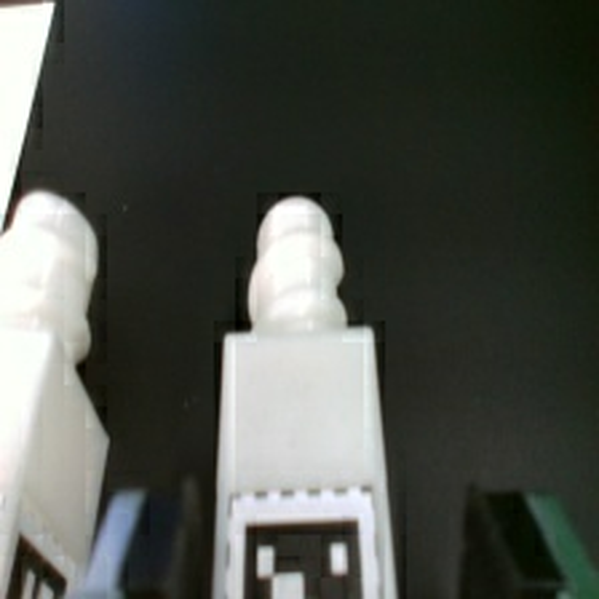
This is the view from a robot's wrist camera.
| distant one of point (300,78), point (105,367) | Point (300,78). |
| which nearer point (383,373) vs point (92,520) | Point (92,520). |
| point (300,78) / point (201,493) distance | 95 mm. |
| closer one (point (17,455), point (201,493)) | Point (17,455). |
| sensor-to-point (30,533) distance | 77 mm. |
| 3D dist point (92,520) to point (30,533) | 23 mm. |
